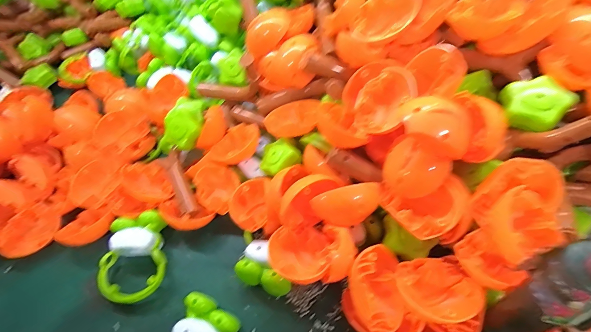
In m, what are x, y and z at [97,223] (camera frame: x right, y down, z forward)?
(-0.312, 0.090, 0.465)

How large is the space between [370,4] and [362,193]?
0.275 metres

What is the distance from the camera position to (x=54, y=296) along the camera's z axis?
0.448m

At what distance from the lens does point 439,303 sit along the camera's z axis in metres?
0.349

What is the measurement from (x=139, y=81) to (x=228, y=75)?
228 mm

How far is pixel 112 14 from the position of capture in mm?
718

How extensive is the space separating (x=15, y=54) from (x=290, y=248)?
2.527ft

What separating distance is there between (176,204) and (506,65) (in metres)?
0.520

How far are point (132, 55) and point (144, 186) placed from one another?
333 millimetres

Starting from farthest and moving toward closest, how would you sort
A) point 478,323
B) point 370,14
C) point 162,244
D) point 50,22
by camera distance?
point 50,22, point 162,244, point 370,14, point 478,323

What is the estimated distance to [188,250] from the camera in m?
0.486

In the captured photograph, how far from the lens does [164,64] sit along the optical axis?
0.646 m

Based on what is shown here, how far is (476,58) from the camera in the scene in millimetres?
396

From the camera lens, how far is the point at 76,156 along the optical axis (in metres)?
0.501

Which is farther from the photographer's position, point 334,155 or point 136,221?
point 136,221

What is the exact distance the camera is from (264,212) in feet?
1.538

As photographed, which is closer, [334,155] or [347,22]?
[334,155]

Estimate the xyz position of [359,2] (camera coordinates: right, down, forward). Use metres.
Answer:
(0.094, -0.241, 0.437)

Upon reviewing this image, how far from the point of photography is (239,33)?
573 millimetres

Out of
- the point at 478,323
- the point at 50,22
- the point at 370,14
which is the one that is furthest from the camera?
the point at 50,22

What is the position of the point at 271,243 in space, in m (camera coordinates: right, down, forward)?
(-0.031, 0.102, 0.389)

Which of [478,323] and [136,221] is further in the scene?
[136,221]

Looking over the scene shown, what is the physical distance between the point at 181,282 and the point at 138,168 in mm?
203
